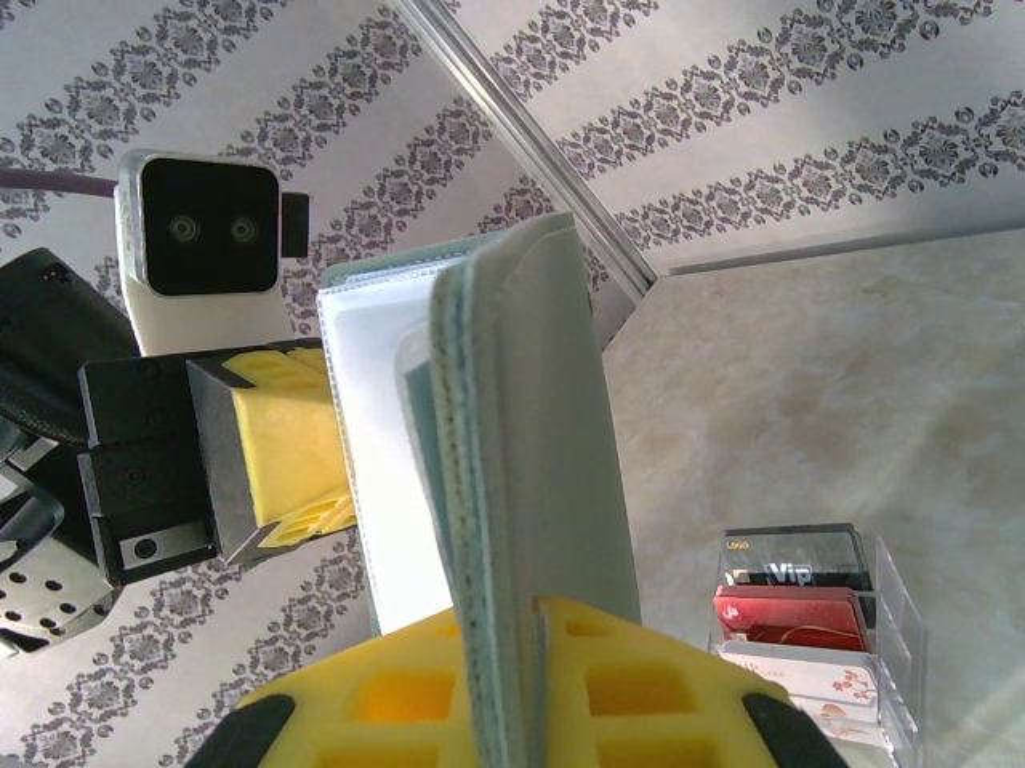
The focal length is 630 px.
### For a 2 centimeters opening, is the reddish card @ x=817, y=616 narrow enough? Return JSON.
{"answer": false}

### I'm curious how long the reddish card @ x=817, y=616 is. Give it in centimetres. Return JSON.
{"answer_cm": 8.6}

